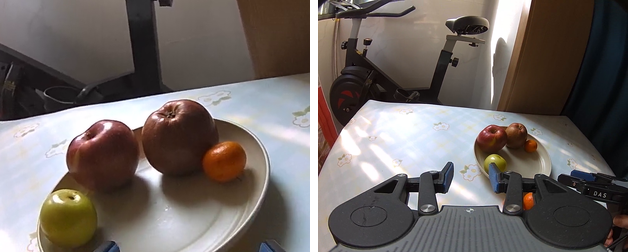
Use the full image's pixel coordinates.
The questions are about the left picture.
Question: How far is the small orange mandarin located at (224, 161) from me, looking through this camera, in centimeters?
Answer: 27.3

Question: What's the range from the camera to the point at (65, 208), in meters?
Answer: 0.266

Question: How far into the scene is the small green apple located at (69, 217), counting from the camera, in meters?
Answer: 0.264

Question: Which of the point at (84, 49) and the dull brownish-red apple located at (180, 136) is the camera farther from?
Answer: point at (84, 49)

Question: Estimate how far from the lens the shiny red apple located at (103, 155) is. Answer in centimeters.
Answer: 30.4

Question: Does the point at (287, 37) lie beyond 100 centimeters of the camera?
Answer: nope

